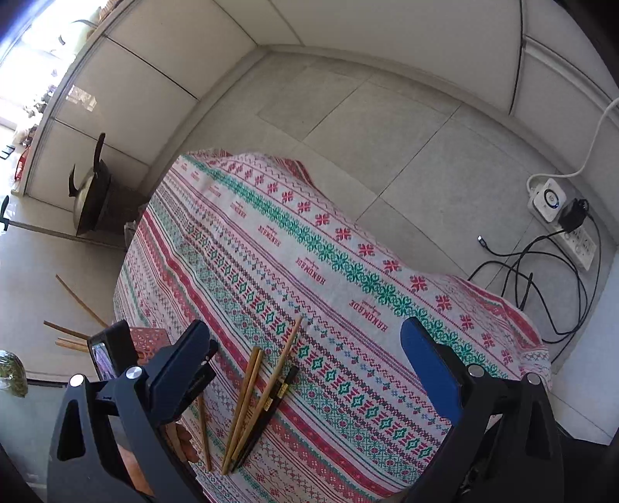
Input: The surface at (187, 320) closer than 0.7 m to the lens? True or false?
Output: true
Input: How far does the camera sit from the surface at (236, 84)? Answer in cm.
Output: approx. 92.5 cm
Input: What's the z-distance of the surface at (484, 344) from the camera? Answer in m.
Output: approx. 0.148 m
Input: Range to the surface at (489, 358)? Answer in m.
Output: approx. 0.141 m
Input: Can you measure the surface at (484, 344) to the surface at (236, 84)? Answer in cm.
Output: approx. 130.6 cm
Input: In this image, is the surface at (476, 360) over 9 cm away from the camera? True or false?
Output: true
